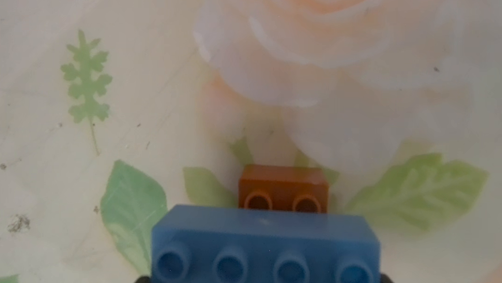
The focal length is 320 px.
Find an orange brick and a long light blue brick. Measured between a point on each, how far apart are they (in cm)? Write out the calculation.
Orange brick: pixel (284, 187), depth ≈ 11.4 cm
Long light blue brick: pixel (264, 280), depth ≈ 8.4 cm
Offset in the image plane ≈ 1.7 cm
Depth offset = 11.4 − 8.4 = 3.0 cm
Straight-line distance = √(offset in the image plane² + depth offset²) = √(1.7² + 3.0²) = 3.4 cm
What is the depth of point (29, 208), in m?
0.14
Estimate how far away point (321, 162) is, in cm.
13.0
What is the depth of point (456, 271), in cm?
12.9
